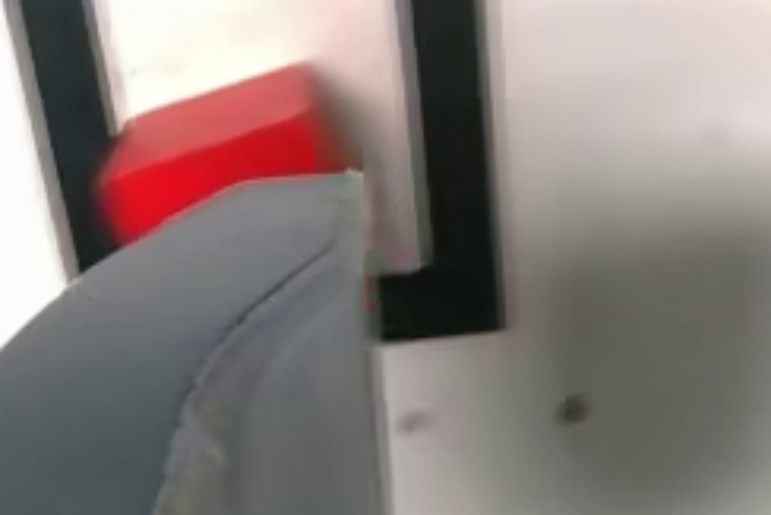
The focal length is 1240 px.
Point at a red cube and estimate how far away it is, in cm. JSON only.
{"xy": [260, 127], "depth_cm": 22.3}
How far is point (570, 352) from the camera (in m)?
0.286
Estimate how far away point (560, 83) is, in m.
0.259
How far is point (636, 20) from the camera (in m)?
0.254
